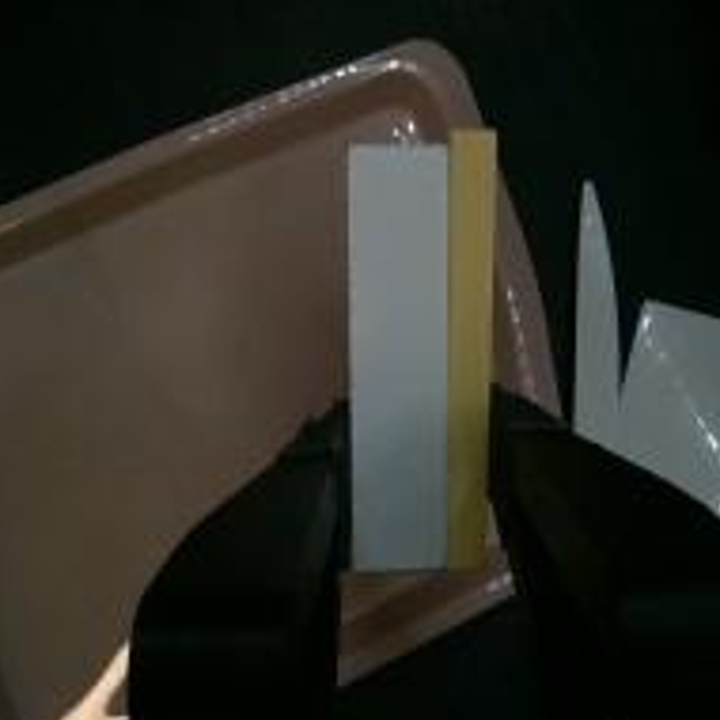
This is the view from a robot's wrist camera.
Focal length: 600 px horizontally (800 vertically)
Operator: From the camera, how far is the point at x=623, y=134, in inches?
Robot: about 8.3 in
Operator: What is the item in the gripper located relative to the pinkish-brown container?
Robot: Over its edge
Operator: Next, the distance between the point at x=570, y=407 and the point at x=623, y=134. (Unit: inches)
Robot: about 3.0 in
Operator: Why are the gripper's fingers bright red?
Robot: The gripper's fingers are not red; they are black.
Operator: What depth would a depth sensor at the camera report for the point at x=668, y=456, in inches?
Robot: about 7.8 in
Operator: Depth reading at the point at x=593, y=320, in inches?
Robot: about 8.0 in
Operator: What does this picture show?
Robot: A black gripper holds a rectangular block with a white part and a yellow part above a pinkish-brown tray, with white objects off to the right on a dark surface.
